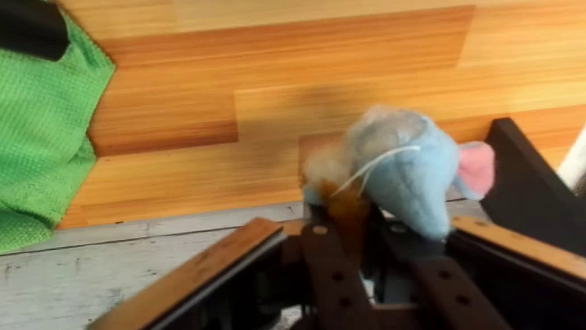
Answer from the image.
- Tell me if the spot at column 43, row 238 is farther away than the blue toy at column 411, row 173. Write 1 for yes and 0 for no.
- 1
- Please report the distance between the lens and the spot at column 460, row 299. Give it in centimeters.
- About 9.2 centimeters.
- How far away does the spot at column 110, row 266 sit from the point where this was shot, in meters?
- Close to 0.215 meters.
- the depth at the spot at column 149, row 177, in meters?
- I'd say 0.214 meters.
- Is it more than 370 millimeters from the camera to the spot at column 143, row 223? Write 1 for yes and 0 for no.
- 0
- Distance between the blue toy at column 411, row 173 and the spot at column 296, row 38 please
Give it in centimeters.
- They're about 8.0 centimeters apart.
